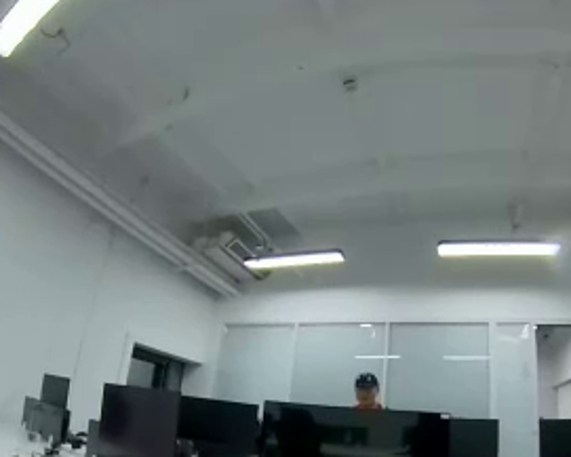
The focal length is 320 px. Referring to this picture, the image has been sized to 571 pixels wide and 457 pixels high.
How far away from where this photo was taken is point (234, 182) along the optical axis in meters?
3.76

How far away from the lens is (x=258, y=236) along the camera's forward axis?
429.1 centimetres

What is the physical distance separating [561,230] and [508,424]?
2307 mm

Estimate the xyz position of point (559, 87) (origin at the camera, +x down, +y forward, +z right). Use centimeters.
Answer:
(-124.8, 190.8, 187.1)

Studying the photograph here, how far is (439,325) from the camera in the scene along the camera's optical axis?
3.01 metres

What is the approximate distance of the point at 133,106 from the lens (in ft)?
9.48

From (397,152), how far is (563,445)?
2.73 m

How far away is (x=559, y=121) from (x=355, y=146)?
1.77 m

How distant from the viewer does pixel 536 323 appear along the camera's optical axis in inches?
98.99

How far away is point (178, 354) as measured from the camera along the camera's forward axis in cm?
387.3

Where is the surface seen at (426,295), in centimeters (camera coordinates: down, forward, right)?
(68.4, 325.2, 154.0)

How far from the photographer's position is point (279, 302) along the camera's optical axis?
4.14 meters

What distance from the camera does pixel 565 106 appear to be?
199.4 centimetres

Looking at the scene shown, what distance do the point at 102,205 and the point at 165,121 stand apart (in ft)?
3.24

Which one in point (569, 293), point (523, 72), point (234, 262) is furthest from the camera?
point (234, 262)

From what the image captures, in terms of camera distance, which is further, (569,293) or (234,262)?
(234,262)

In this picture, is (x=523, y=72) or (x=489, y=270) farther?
(x=489, y=270)

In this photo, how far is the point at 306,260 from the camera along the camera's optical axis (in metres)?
3.39

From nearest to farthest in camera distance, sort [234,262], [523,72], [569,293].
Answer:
[523,72], [569,293], [234,262]

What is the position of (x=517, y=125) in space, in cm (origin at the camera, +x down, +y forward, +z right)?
(-100.8, 231.6, 180.6)

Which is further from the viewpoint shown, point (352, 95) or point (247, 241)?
point (247, 241)

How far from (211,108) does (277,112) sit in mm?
553

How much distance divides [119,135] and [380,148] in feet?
7.91
